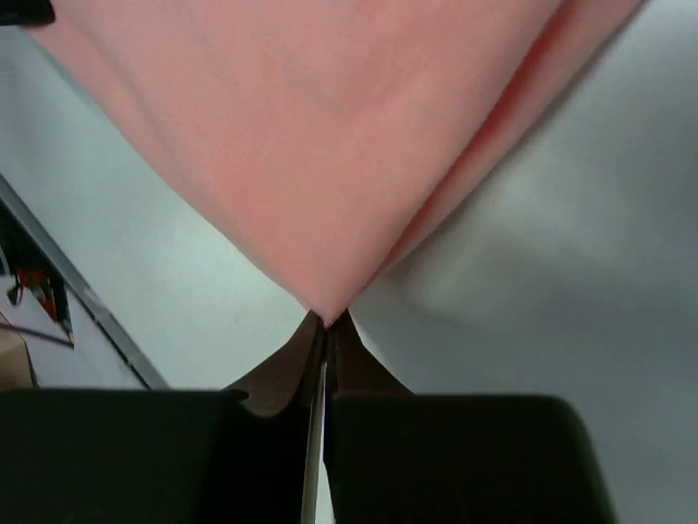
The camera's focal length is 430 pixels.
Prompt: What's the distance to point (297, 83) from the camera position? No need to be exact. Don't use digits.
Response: Thirteen centimetres.

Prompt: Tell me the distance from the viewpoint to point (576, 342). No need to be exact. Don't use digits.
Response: Twelve centimetres.

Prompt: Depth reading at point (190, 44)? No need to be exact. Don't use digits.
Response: Fifteen centimetres.

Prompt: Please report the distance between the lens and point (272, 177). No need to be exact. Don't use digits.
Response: Fifteen centimetres.

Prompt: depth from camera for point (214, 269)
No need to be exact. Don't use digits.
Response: Twenty-two centimetres.

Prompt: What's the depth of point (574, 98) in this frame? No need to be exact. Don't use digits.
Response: Ten centimetres.

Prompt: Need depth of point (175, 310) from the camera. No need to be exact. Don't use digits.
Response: Twenty-seven centimetres.

